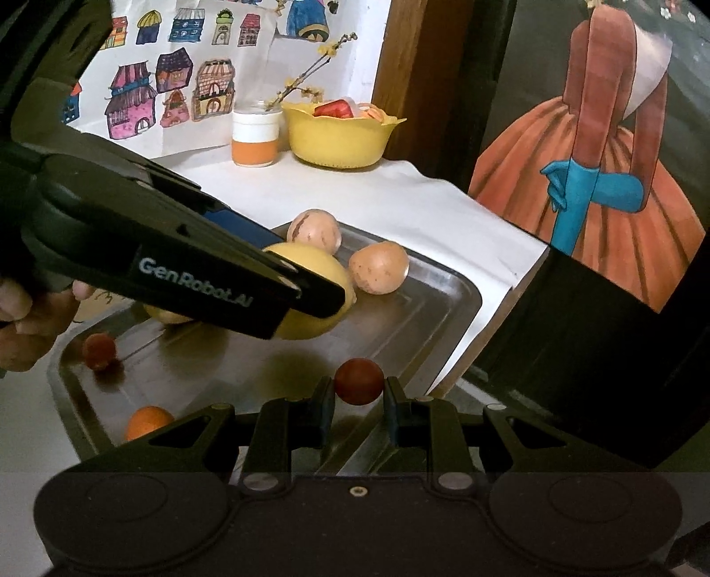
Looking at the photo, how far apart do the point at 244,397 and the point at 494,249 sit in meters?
0.351

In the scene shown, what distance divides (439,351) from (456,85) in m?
0.735

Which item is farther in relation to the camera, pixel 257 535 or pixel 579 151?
pixel 579 151

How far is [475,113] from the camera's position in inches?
26.31

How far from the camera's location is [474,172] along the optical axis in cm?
74.9

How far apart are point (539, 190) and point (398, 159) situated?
13.43 inches

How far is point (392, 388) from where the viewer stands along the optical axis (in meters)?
0.121

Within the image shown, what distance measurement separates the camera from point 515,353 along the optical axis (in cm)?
89.1

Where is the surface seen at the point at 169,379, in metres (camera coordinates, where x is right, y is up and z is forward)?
(-0.116, -0.045, 0.178)

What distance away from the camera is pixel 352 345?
22.6cm

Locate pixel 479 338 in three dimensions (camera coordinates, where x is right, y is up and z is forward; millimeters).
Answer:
(102, -27, 266)

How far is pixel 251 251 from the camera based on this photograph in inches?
4.25

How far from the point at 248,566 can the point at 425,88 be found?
2.476 ft

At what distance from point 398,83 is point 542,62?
348 mm

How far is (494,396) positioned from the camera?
984 mm

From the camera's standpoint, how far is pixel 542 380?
2.832 ft

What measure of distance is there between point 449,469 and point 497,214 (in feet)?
2.687

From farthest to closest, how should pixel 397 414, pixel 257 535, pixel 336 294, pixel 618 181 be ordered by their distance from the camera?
1. pixel 618 181
2. pixel 336 294
3. pixel 397 414
4. pixel 257 535

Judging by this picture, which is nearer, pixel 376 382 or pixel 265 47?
pixel 376 382

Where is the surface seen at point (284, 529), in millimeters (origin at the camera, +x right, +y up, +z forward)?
(-12, -35, 43)

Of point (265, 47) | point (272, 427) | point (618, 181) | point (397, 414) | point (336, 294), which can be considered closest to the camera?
point (272, 427)

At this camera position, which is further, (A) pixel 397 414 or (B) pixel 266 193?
(B) pixel 266 193

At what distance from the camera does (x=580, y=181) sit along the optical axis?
23.05 inches
